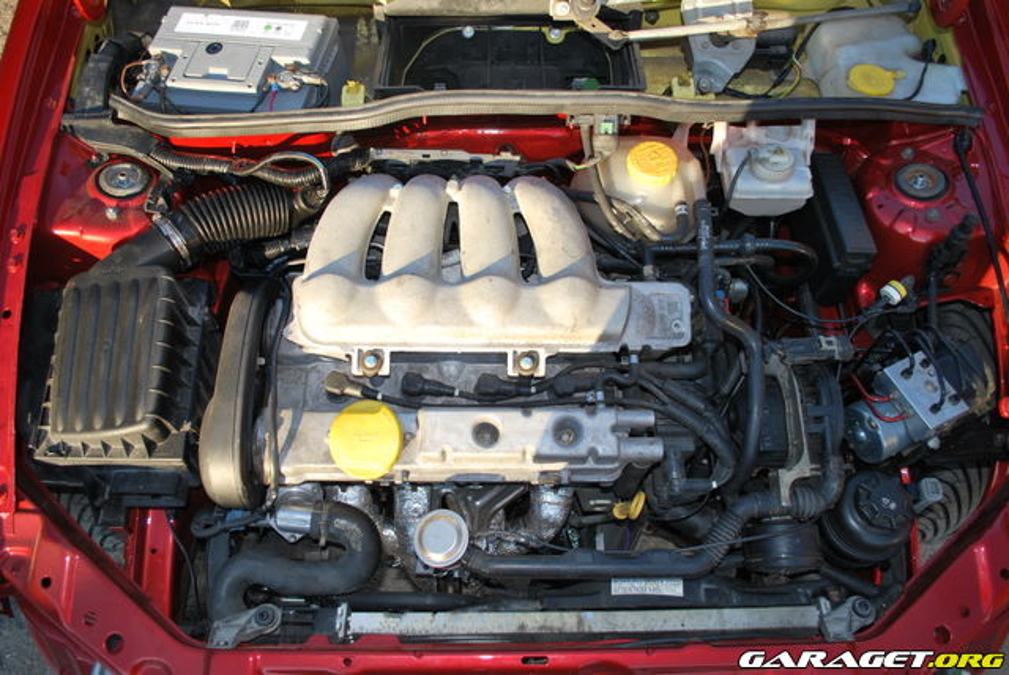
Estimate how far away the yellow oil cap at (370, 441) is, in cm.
81.2
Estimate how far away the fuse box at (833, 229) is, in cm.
104.0
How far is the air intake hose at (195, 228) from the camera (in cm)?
96.5
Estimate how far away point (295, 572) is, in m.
0.794
